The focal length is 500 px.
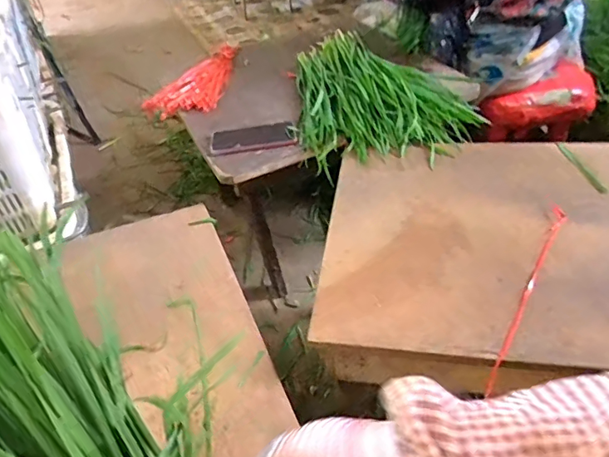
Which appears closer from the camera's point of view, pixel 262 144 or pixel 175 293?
pixel 175 293

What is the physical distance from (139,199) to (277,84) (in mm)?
694

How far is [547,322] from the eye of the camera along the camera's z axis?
24.61 inches

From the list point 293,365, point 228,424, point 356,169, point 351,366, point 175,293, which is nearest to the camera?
point 228,424

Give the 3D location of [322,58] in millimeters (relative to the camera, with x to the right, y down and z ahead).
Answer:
(42, -395, 1166)

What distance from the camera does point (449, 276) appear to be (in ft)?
2.24

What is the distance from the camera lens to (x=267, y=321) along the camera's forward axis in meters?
1.16

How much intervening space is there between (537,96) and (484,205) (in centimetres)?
65.4

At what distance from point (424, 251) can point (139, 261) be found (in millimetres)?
460

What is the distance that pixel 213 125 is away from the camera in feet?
3.42

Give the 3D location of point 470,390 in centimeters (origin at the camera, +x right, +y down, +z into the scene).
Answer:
(21.0, 20.5, 64.1)

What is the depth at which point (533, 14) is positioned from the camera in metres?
1.12

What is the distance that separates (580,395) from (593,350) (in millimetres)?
311

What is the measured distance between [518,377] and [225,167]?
0.60m

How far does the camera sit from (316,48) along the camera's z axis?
123.2 centimetres

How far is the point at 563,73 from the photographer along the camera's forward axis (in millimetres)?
1416

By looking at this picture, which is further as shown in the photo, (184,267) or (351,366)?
(184,267)

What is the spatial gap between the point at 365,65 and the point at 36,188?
2.287 ft

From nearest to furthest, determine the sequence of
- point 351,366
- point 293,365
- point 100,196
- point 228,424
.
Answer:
point 228,424 → point 351,366 → point 293,365 → point 100,196

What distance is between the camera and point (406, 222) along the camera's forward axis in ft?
2.54

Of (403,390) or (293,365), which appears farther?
(293,365)

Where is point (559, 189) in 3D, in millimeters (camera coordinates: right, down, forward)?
(411, -64, 820)

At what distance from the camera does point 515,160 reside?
86.2 centimetres
